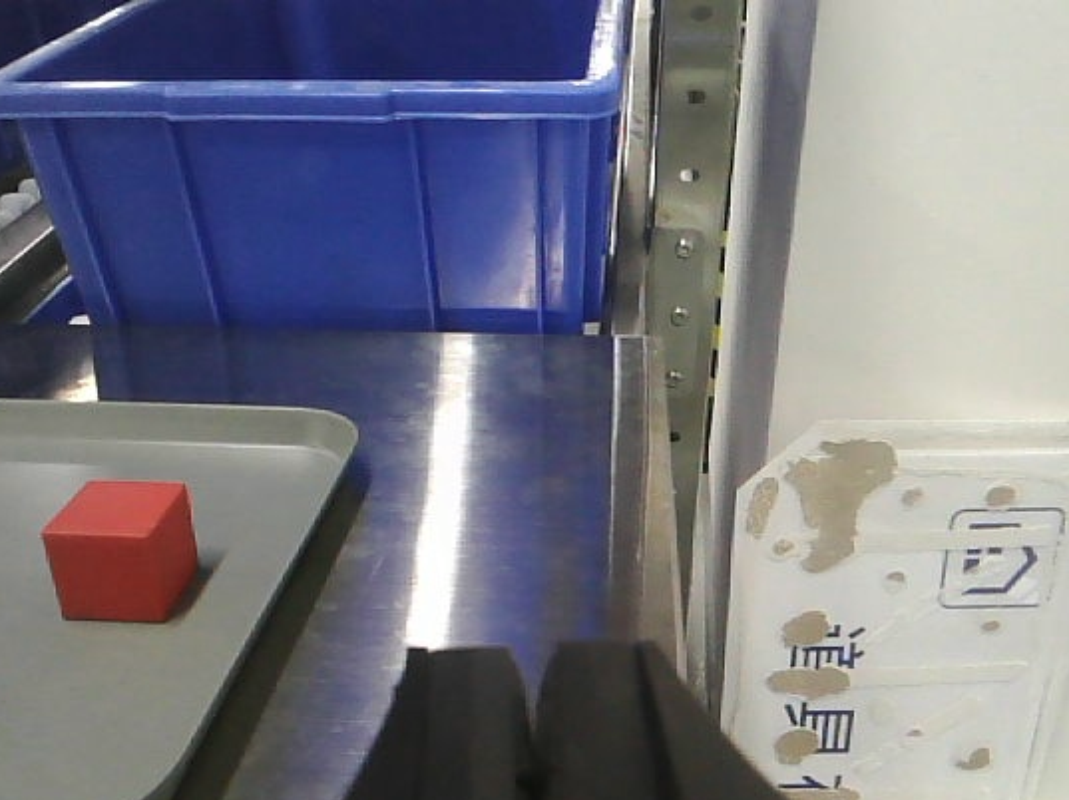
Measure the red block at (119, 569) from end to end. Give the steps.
Actual size ≈ 4.7 cm
Edges: (119, 482), (119, 621)
Size in the image = 621 - 482 = 139 px
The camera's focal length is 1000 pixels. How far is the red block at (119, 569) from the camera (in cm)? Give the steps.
Distance from the camera = focal length · actual size / size in the image = 1000 · 4.7 / 139 = 33.8 cm
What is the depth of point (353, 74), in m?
0.906
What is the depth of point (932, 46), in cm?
66.4
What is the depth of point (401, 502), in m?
0.400
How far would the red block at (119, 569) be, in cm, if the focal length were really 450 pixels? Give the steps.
Distance from the camera = focal length · actual size / size in the image = 450 · 4.7 / 139 = 15.2 cm
